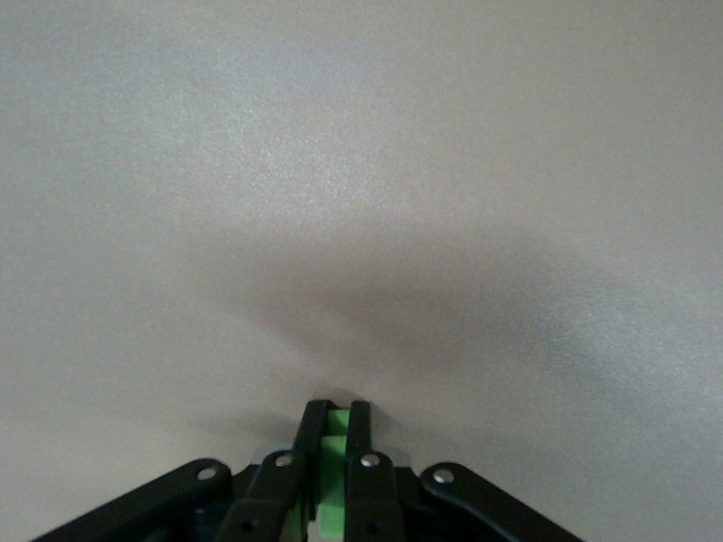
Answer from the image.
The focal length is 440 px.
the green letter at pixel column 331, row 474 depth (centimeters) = 13
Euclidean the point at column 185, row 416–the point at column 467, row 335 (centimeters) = 11
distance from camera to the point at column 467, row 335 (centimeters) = 15
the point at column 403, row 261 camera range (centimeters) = 15
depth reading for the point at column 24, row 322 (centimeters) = 15
